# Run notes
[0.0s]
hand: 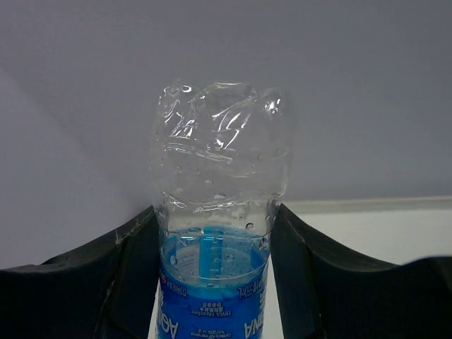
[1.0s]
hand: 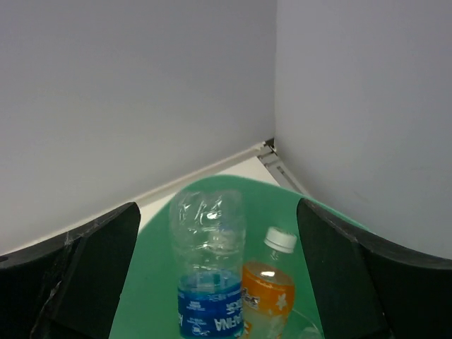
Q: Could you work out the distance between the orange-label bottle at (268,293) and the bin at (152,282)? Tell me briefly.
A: approx 10.8 centimeters
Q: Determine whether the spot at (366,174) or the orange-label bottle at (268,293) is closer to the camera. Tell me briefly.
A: I'd say the orange-label bottle at (268,293).
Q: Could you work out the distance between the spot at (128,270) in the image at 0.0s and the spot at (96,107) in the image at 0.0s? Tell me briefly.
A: Close to 54.9 centimeters.
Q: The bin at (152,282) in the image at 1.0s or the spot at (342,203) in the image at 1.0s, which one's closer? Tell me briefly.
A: The bin at (152,282) in the image at 1.0s is nearer.
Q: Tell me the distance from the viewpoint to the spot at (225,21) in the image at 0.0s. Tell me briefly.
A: About 42.5 centimeters from the camera.
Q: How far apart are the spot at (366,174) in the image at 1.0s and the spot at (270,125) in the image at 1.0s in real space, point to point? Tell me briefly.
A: Looks like 25.2 centimeters.
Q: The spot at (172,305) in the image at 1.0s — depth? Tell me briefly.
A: 27.6 centimeters.
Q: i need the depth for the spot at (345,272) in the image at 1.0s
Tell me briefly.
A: That's 8.8 centimeters.
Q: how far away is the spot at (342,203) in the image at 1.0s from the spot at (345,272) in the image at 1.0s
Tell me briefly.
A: Approximately 44.8 centimeters.
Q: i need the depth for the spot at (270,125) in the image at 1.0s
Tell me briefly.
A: Roughly 61.1 centimeters from the viewpoint.
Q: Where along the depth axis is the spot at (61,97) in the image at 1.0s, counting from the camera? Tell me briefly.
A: Roughly 38.8 centimeters.
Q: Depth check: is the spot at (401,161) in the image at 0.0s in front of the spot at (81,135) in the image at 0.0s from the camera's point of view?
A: Yes.
